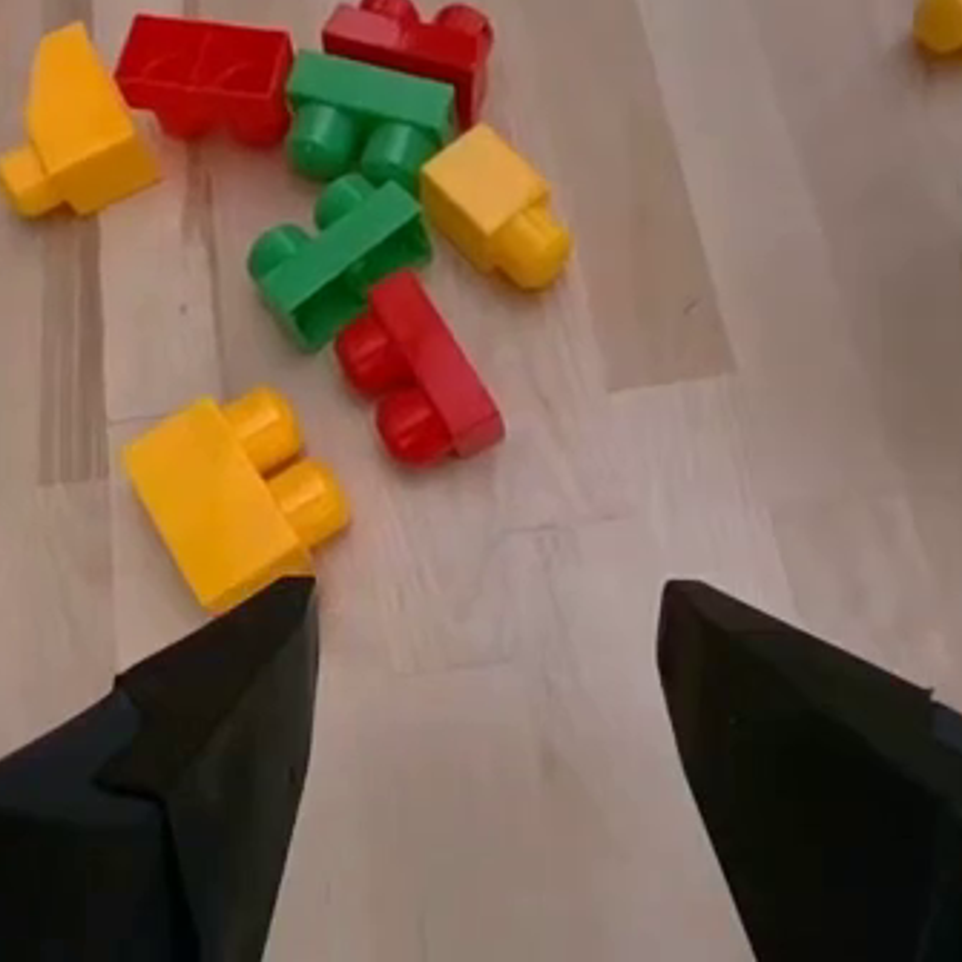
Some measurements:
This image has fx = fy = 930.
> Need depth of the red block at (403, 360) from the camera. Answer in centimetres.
32.3 centimetres
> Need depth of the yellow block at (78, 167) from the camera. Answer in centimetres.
35.4 centimetres
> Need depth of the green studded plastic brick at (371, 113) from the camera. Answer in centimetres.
34.9 centimetres
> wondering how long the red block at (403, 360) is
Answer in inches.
2.5 inches
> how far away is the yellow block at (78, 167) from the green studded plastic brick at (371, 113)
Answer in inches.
4.5 inches
